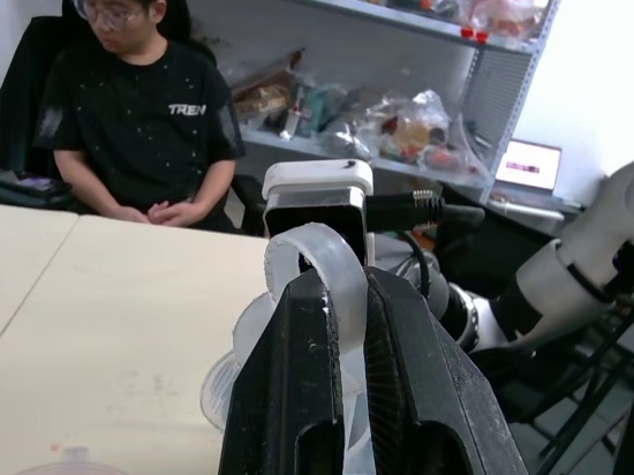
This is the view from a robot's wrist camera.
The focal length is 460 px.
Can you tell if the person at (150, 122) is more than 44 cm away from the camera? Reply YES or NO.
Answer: YES
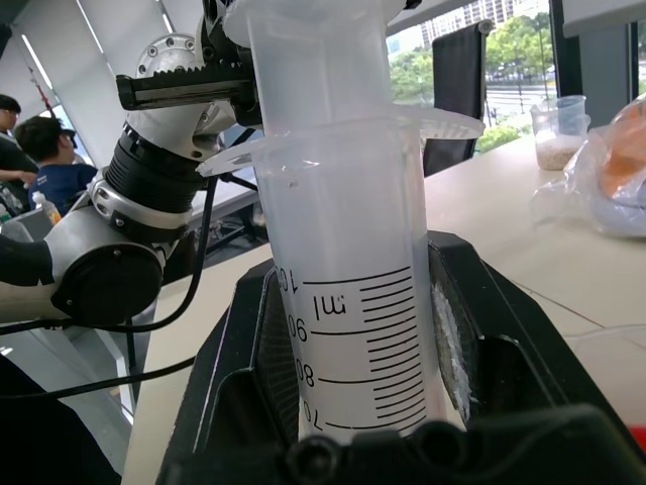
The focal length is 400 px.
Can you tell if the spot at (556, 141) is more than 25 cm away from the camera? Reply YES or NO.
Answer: YES
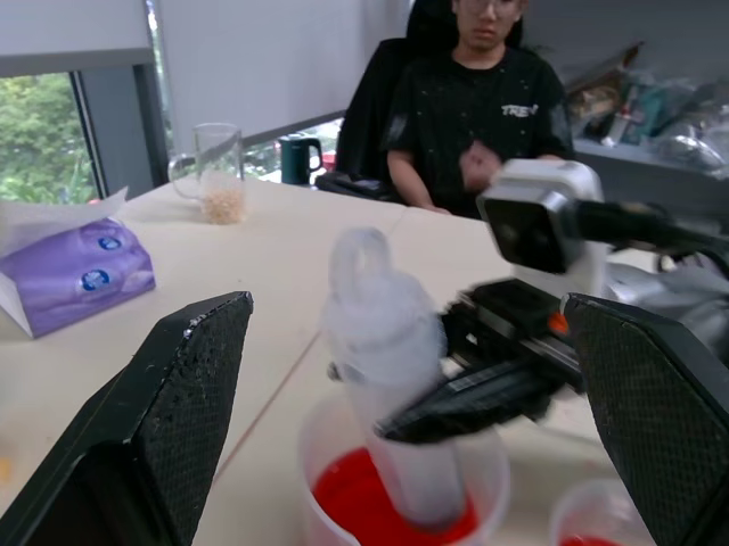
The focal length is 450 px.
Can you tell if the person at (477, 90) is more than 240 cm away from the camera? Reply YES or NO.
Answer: NO
